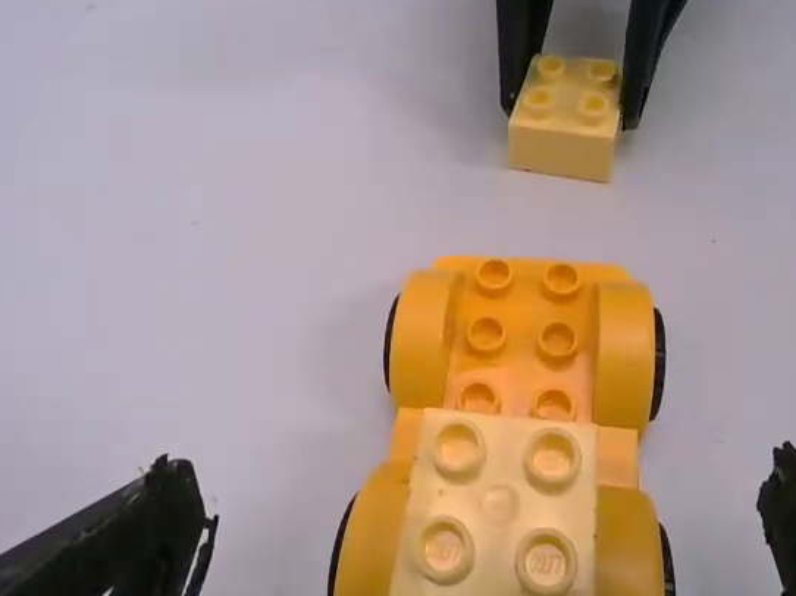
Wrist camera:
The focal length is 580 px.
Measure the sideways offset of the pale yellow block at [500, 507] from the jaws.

Right by 0.004 m.

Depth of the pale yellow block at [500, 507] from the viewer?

0.095 m.

